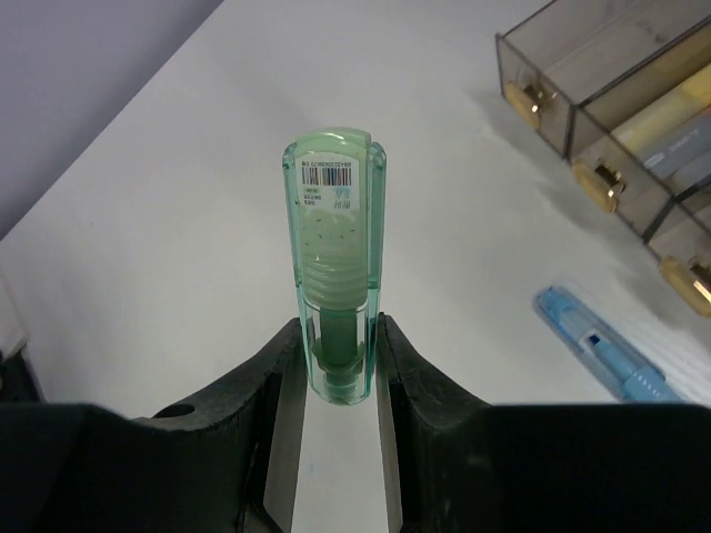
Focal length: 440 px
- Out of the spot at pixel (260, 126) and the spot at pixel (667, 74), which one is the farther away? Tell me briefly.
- Farther: the spot at pixel (260, 126)
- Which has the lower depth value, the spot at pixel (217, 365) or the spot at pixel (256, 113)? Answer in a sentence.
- It looks like the spot at pixel (217, 365) is nearer.
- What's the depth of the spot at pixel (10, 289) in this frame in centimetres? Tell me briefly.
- Looks like 50.3 cm.
